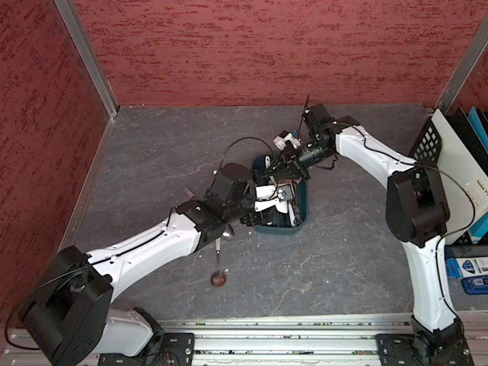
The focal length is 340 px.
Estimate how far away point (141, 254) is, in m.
0.495
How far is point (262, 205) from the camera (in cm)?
72.8
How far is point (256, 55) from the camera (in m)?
1.091
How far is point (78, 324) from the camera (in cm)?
41.4
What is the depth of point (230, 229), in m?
0.941
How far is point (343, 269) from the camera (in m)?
0.878
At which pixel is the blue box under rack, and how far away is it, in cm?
(479, 275), 84.5 cm
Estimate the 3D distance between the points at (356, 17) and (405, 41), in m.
0.188
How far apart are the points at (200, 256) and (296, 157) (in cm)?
36.5
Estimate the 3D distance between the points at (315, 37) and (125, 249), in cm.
80.2
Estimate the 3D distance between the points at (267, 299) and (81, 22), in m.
0.924
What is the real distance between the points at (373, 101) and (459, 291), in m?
0.658
